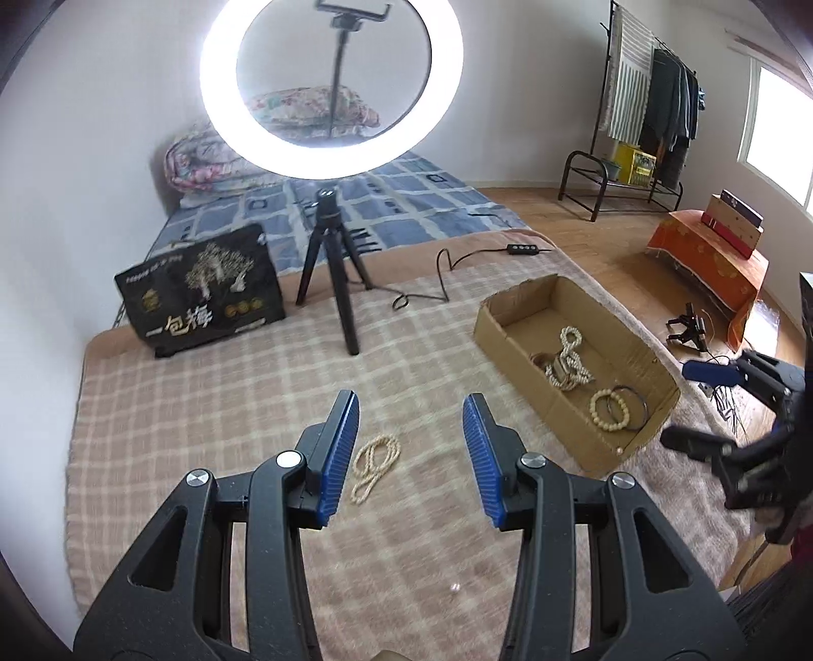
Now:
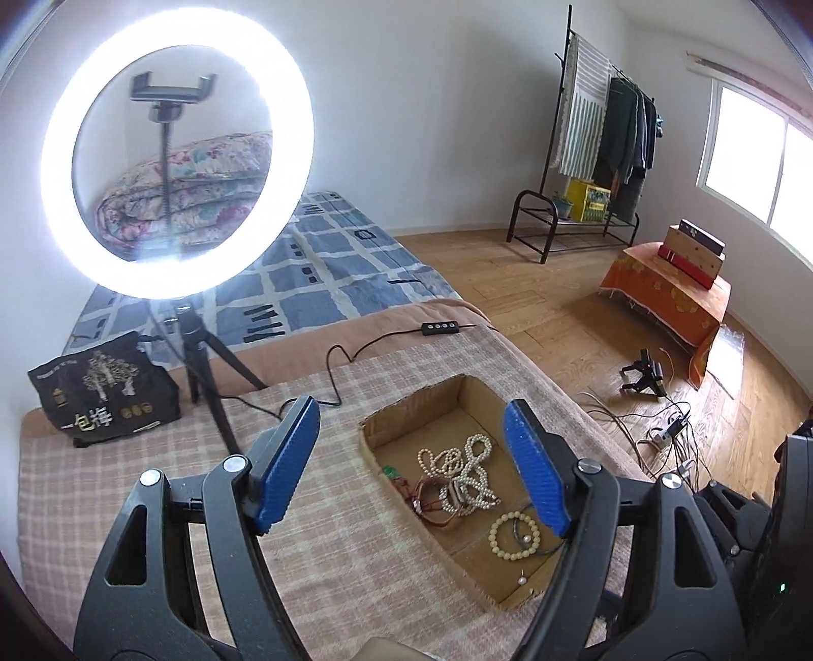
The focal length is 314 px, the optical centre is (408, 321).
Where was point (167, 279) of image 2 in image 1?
[324, 161]
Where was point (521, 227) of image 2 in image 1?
[571, 187]
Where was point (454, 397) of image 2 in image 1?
[546, 297]
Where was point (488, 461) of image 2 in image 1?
[580, 349]
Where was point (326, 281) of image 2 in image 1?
[411, 212]
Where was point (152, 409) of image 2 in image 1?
[262, 304]
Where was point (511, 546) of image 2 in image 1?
[607, 419]
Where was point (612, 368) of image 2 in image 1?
[659, 320]
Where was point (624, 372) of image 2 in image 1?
[670, 325]
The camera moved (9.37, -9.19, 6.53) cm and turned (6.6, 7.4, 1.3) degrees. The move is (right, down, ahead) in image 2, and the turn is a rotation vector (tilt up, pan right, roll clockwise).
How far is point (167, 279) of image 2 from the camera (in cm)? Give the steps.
Match in image 1: (324, 161)
Lens distortion: too large to triangulate
Depth by eye ≈ 22.4 cm
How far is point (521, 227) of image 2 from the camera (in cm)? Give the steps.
Match in image 1: (571, 187)
Lens distortion: too large to triangulate
Depth by eye ≈ 215.8 cm
